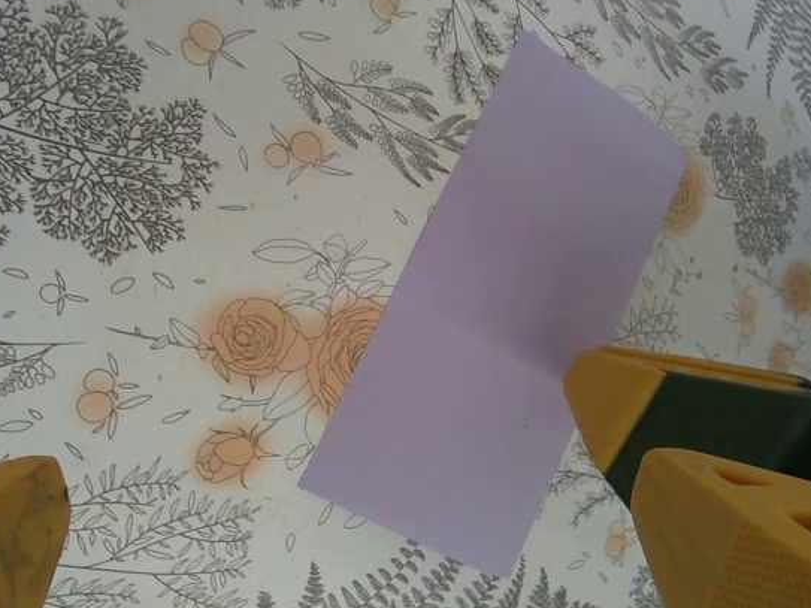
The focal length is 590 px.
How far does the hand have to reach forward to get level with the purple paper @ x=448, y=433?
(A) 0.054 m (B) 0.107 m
B
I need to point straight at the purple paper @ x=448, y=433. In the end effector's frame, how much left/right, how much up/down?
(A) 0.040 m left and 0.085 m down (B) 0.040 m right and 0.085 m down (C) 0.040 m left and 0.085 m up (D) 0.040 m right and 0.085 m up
B
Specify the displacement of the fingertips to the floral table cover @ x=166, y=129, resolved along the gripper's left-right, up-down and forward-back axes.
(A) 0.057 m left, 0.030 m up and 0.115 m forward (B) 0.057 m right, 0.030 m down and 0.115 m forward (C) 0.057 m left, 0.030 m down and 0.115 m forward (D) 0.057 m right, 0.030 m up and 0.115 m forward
A
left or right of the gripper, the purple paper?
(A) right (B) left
A
